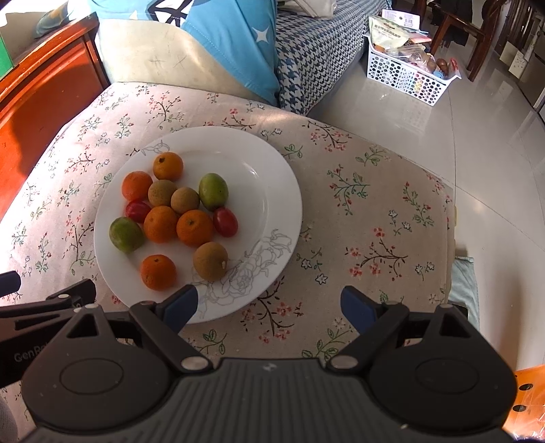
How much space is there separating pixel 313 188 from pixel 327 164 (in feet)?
0.111

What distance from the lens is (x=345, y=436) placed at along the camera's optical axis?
0.033 m

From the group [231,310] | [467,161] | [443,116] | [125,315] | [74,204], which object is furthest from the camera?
[443,116]

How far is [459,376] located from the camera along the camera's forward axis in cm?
4.1

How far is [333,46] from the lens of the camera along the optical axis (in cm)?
49.7

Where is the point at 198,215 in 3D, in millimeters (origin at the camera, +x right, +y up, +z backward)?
(-56, 10, -198)

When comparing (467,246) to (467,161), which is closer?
(467,246)

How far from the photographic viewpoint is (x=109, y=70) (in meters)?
0.328

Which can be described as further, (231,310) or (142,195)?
(142,195)

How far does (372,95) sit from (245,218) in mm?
984

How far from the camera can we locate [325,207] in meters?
0.233

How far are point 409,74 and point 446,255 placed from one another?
96.6 cm

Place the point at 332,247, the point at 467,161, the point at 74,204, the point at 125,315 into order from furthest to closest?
the point at 467,161, the point at 74,204, the point at 332,247, the point at 125,315

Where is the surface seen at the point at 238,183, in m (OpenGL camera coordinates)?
(-0.028, 0.043, -0.237)

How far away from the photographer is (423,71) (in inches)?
28.71

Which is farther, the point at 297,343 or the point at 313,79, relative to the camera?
the point at 313,79

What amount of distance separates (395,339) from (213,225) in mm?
173

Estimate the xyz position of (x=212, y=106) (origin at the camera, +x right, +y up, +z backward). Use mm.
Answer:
(-71, 154, -288)

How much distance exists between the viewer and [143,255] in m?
0.207

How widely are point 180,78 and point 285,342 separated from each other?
0.356 metres

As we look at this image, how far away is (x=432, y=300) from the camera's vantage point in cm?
19.2

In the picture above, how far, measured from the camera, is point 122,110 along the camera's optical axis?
1.001ft

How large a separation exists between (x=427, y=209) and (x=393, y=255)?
75mm
